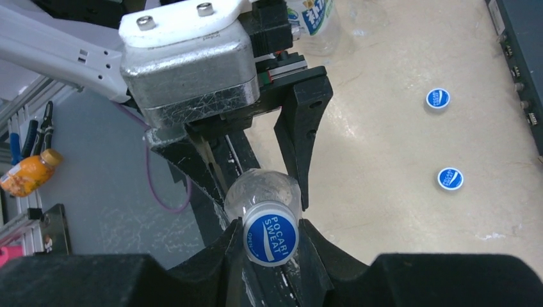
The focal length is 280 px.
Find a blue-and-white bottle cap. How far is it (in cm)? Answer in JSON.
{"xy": [449, 176], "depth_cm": 35.1}
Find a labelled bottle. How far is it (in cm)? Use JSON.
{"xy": [264, 195], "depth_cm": 17.3}
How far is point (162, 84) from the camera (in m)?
0.087
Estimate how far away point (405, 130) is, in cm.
39.5
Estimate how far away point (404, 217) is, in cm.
37.6
